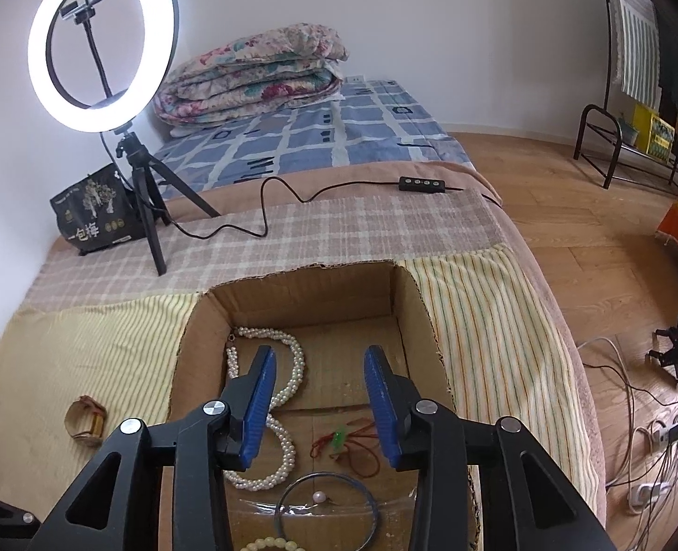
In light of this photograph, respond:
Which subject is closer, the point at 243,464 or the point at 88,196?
the point at 243,464

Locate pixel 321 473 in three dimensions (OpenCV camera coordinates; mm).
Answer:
(-9, 136, 164)

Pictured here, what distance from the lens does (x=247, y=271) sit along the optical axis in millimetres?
323

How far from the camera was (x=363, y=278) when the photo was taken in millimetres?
222

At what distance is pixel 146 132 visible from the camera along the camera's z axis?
2.727ft

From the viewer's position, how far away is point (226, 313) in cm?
24.0

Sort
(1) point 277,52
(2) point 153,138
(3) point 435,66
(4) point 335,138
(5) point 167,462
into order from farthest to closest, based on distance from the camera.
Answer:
(3) point 435,66
(2) point 153,138
(1) point 277,52
(4) point 335,138
(5) point 167,462

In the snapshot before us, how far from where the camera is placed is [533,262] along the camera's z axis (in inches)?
11.87

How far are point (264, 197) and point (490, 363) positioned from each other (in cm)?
38.1

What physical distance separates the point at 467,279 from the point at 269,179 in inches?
14.05

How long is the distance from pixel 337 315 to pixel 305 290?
37 mm

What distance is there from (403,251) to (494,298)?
0.369 feet

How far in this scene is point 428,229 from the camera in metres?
0.332

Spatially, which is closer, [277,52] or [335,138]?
[335,138]

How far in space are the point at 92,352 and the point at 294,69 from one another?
3.197 feet

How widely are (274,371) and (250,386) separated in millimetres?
21

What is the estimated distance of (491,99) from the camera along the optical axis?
119.7 cm

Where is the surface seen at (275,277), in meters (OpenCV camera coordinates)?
(-0.049, 0.002, 0.220)

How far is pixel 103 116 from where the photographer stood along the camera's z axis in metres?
0.225

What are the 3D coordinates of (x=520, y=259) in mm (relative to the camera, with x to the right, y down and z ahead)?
(220, -20, 297)

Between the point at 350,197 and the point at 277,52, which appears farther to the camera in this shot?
the point at 277,52

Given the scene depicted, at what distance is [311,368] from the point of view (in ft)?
0.729

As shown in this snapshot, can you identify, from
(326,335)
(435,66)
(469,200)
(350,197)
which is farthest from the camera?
(435,66)
